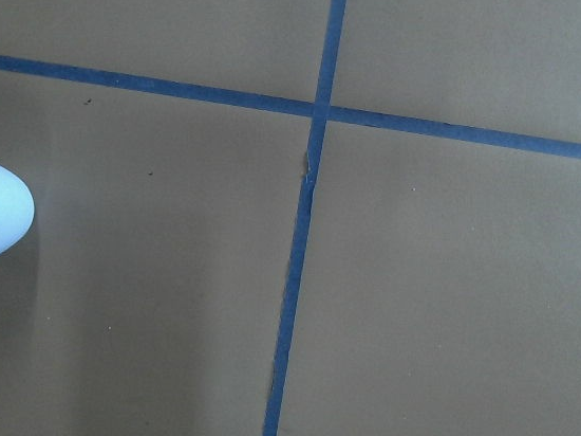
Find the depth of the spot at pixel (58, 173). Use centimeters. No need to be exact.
Around 33 centimeters

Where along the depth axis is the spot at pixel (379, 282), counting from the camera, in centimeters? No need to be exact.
Around 34 centimeters

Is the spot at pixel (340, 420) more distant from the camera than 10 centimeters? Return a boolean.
True

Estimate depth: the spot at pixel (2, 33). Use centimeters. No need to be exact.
Around 33 centimeters

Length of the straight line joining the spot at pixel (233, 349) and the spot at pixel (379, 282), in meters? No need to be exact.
Around 0.11 meters

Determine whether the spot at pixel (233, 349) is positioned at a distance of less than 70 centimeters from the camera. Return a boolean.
True

